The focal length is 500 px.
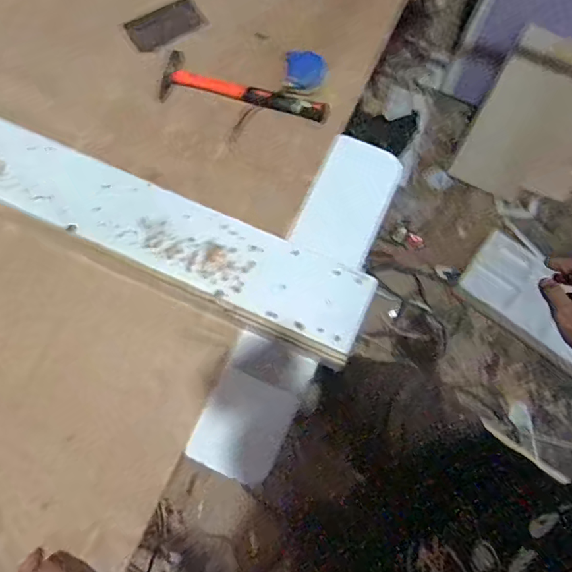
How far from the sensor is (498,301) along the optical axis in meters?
1.43

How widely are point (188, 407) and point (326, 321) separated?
221 millimetres

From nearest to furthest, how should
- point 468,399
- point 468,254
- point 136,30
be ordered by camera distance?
point 136,30
point 468,399
point 468,254

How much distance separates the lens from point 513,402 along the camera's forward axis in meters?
1.42

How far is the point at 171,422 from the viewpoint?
676mm

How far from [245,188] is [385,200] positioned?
21.5 centimetres

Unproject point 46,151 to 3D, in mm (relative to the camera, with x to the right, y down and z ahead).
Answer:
(-368, -206, 763)

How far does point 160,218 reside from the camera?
2.398 ft

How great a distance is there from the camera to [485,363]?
145.8 centimetres

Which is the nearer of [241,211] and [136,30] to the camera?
[241,211]

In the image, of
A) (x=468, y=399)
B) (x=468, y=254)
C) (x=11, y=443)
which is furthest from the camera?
(x=468, y=254)

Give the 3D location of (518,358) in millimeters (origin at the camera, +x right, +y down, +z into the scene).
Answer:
(672, 211, 1436)

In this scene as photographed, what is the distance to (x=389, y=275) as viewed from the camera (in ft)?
4.98

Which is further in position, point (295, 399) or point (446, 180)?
point (446, 180)

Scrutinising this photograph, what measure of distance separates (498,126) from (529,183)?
0.698 ft

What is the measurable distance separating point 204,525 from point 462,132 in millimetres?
1443

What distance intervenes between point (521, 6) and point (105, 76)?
1184mm

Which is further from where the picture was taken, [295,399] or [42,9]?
[42,9]

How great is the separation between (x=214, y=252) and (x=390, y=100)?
1.17m

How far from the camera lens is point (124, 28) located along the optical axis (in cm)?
85.7

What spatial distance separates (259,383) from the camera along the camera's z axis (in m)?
0.70

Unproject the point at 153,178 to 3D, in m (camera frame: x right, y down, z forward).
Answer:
(-0.206, -0.167, 0.774)

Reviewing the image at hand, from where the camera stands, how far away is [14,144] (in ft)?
2.51
